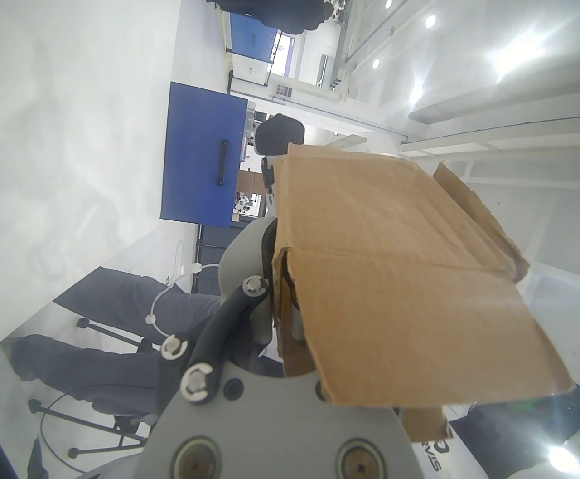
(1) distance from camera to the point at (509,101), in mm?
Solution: 3636 millimeters, roughly.
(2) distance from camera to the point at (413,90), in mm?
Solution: 4986 millimeters, roughly.
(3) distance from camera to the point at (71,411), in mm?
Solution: 1062 millimeters, roughly.
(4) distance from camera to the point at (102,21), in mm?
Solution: 232 millimeters, roughly.
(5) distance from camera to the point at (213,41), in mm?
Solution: 3520 millimeters, roughly.
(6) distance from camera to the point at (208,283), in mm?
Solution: 5143 millimeters, roughly.
